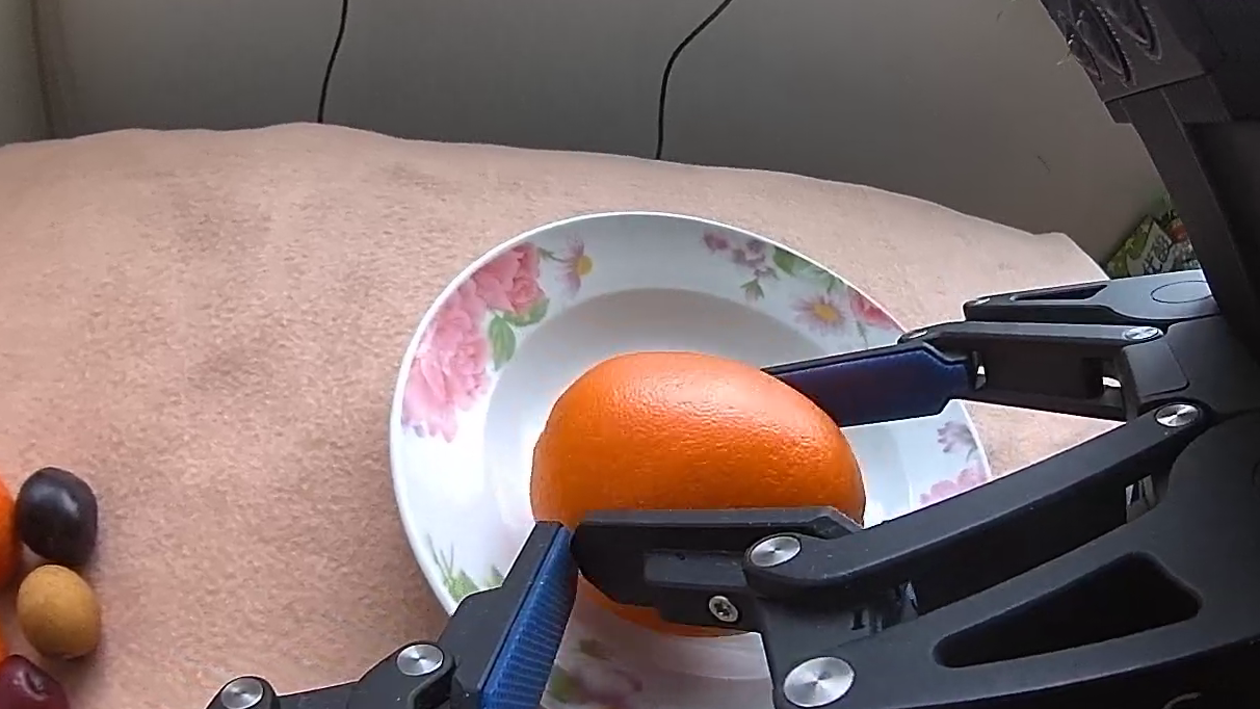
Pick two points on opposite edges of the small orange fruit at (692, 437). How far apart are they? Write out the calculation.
True span ~ 6.4 cm
Endpoints: (538, 440), (844, 435)
Apparent span = sqrt((844 - 538)**2 + (440 - 435)**2) = 306 px
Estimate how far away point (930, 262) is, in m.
0.338
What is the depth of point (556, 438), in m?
0.126
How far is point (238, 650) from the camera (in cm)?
11.0
